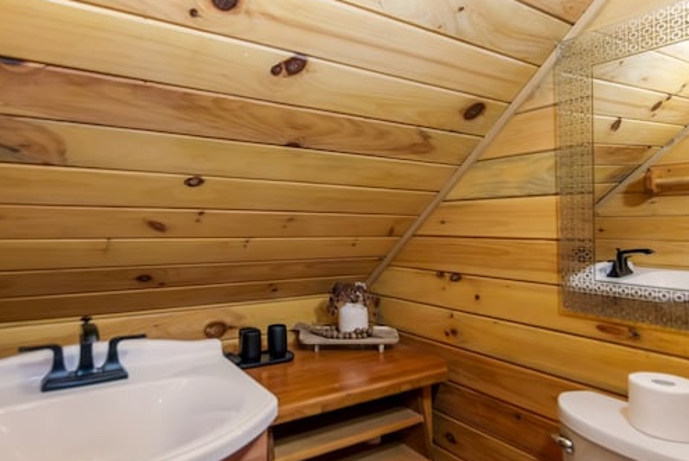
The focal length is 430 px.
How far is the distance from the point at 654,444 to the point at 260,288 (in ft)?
3.78

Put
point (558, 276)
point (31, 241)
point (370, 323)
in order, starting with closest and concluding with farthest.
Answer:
1. point (31, 241)
2. point (558, 276)
3. point (370, 323)

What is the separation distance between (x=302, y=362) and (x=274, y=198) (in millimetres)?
572

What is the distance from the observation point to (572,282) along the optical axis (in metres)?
1.19

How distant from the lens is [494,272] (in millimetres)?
1381

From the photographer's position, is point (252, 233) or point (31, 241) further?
point (252, 233)

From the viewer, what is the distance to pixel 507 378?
1.36 meters

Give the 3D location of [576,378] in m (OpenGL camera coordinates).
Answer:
(0.60, -0.38, -1.20)

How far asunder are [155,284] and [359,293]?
0.72m

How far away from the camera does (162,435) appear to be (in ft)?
3.34

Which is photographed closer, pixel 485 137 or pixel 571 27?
pixel 571 27

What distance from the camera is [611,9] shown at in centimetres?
107

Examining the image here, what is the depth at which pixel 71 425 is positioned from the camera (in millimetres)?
971

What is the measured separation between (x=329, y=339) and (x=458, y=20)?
1.08m

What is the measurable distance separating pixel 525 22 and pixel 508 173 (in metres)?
0.43

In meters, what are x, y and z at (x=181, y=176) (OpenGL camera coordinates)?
(-0.40, 0.13, -1.03)

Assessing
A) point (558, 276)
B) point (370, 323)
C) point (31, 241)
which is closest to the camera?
point (31, 241)

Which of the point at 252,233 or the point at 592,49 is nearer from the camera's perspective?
the point at 592,49

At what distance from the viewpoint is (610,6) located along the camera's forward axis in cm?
107

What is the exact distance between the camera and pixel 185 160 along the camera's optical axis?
100 cm

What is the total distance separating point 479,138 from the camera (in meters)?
1.37

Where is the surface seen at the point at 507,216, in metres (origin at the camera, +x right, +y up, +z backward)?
(0.48, 0.04, -1.34)

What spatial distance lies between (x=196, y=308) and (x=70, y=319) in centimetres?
39
